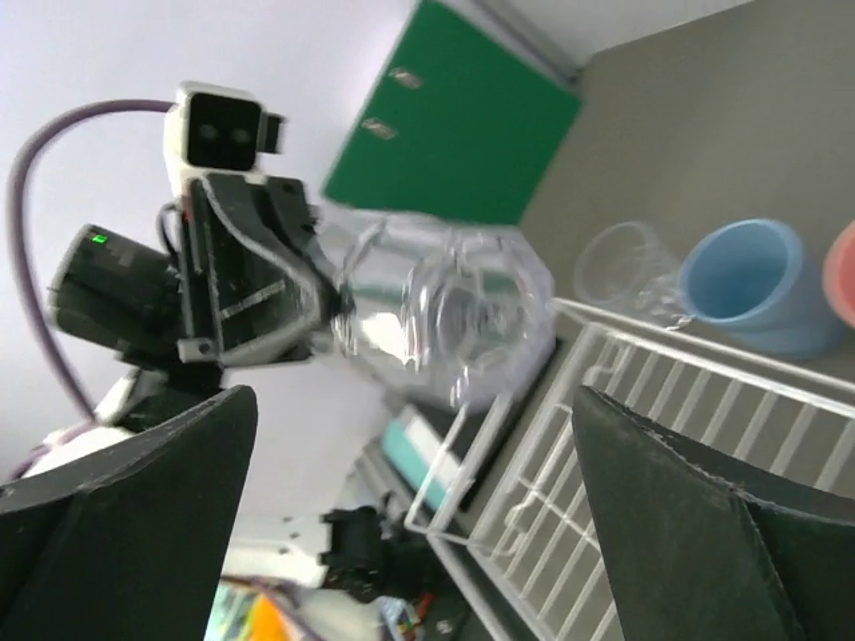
Does the dish rack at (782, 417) lie left or right of the jaws?
Right, judging by the image.
What's the lateral misalignment of the blue cup at (750, 279) relative to the jaws?
Probably 9.9 inches to the right.
Along the viewing direction, how far away is the pink cup at (838, 273)?
Its depth is about 11.1 inches.
